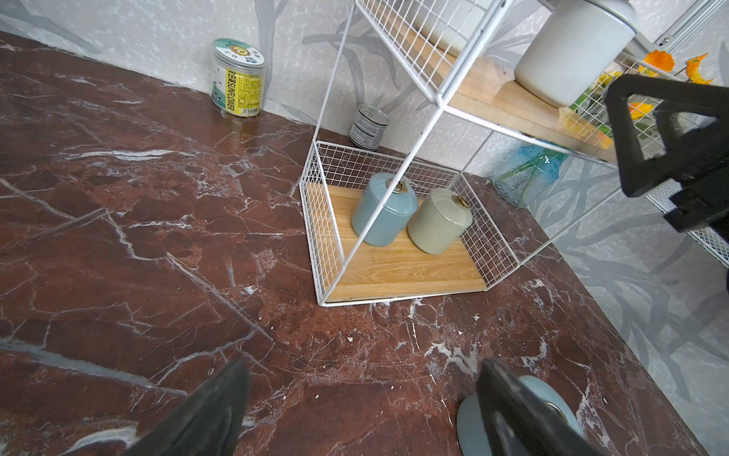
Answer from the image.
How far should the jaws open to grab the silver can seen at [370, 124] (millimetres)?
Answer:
roughly 67 millimetres
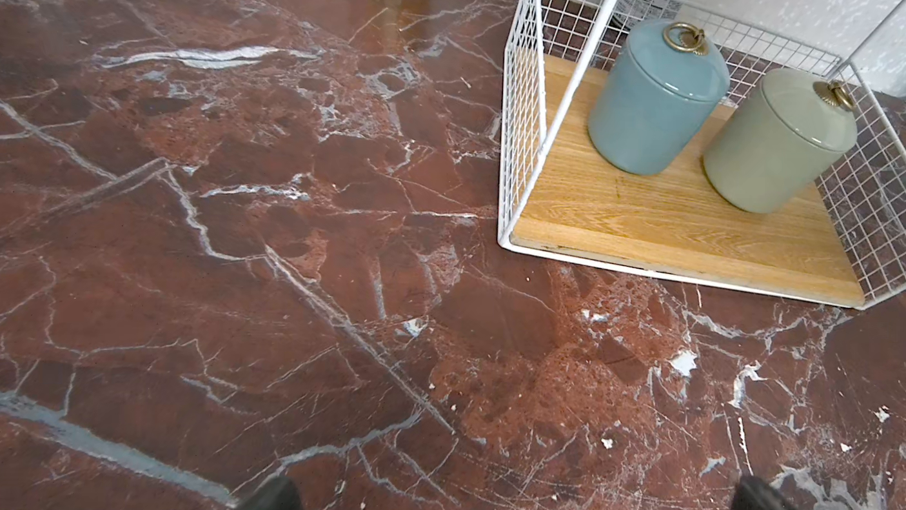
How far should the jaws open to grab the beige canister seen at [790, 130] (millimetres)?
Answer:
roughly 70 millimetres
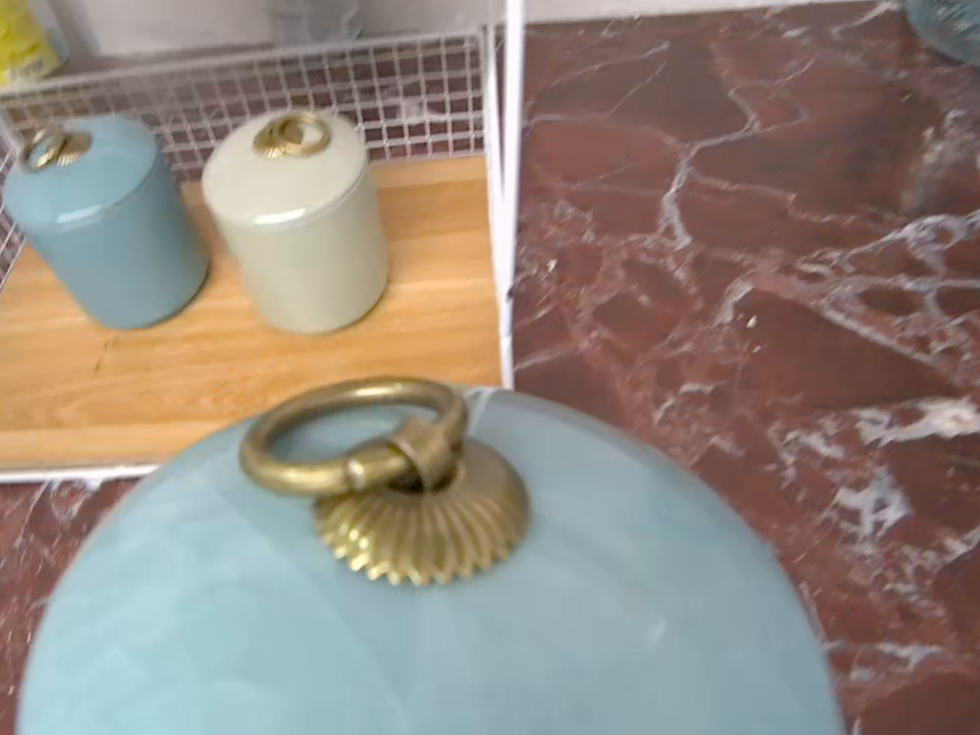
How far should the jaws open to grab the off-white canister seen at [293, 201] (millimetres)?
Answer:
roughly 70 millimetres
